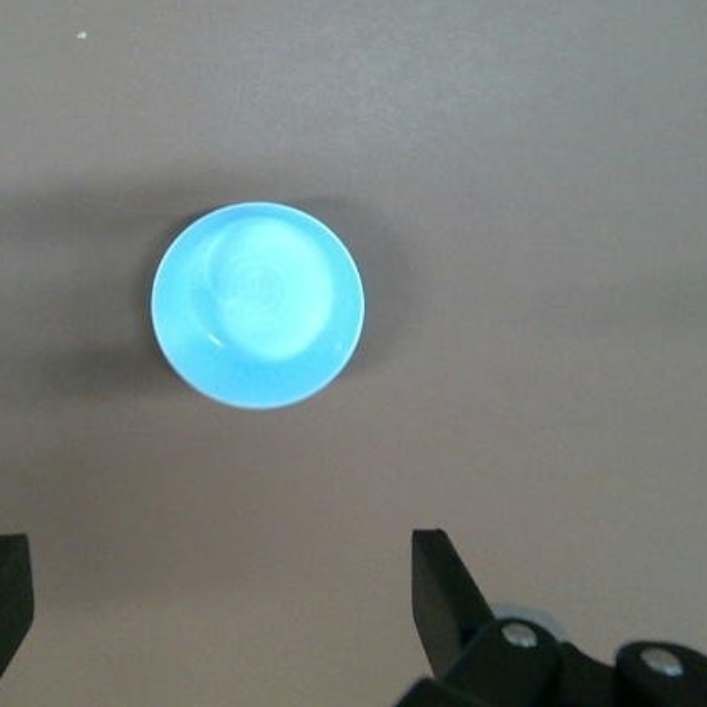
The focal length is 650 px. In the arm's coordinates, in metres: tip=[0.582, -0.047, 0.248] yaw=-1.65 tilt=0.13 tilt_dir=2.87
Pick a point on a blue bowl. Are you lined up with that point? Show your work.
Blue bowl: pixel (258, 296)
Going straight down, the gripper lands at: (253, 306)
Error right in the picture ≈ 0.003 m
Error up in the picture ≈ 0.006 m
Picture right, in the arm's axes = (cos(yaw), sin(yaw)) = (cos(-1.65), sin(-1.65)) = (-0.079, -0.997)
Picture up, in the arm's axes = (-sin(yaw), cos(yaw)) = (0.997, -0.079)
Move = error right × picture right + error up × picture up = 0.003 × (-0.079, -0.997) + 0.006 × (0.997, -0.079) = (0.006, -0.003) m
Goal = tip + move = (0.582, -0.047) + (0.006, -0.003) = (0.588, -0.050) m
Length of the move = √(0.006² + (-0.003)²) = 0.007 m
Lined up (within 0.02 m)? 0.007 < 0.02, so yes
